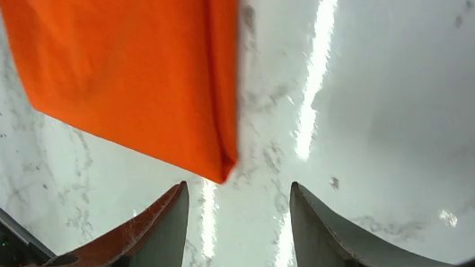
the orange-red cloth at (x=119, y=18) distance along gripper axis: 107 millimeters
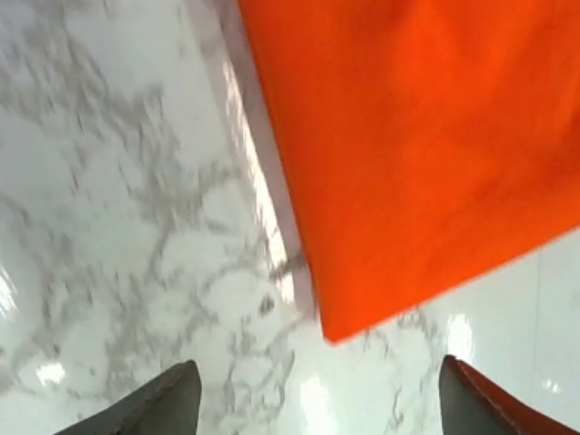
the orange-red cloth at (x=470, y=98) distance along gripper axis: 95 millimeters
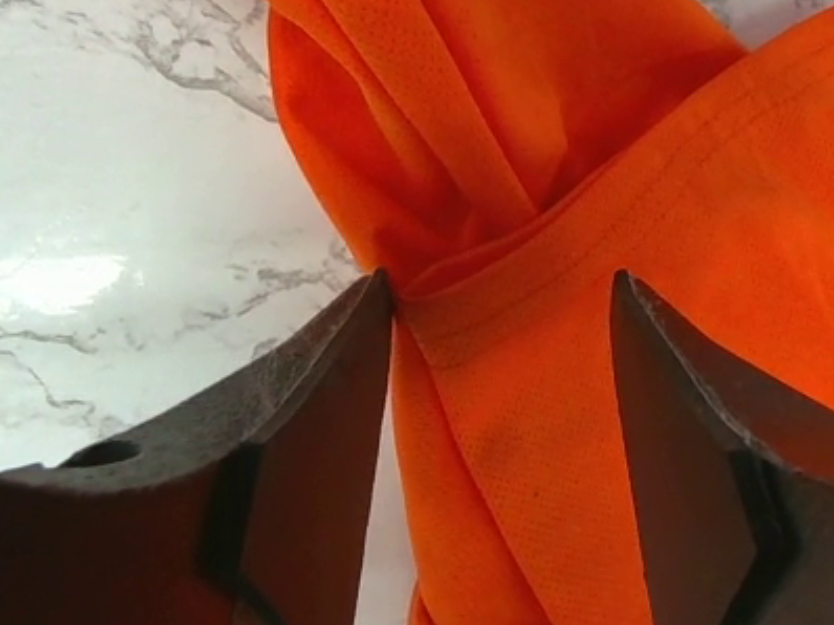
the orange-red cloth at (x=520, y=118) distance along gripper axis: 34 millimeters
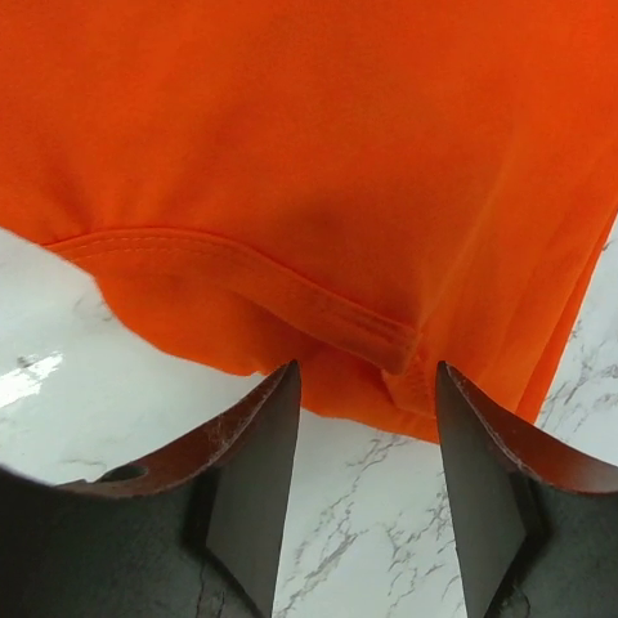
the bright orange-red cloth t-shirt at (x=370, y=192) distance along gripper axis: 39 millimeters
